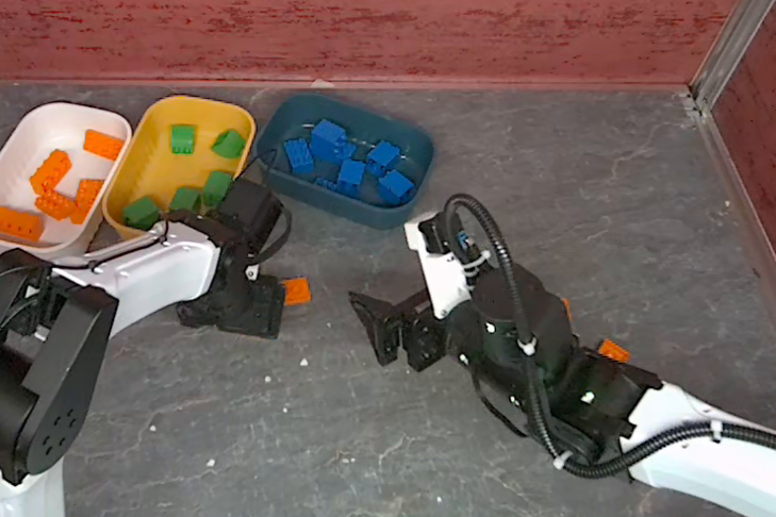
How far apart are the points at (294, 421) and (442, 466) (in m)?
0.175
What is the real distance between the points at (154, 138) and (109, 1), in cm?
21.6
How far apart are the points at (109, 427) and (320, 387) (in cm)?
25.1
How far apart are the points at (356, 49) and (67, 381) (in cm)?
81.1
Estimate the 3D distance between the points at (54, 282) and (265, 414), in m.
0.432
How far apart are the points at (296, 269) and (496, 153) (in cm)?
36.0
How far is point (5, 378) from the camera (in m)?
0.511
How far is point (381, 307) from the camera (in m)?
0.713
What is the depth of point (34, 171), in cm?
110.2
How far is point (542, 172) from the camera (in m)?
1.133
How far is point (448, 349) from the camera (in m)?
0.701
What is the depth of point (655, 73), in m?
1.259
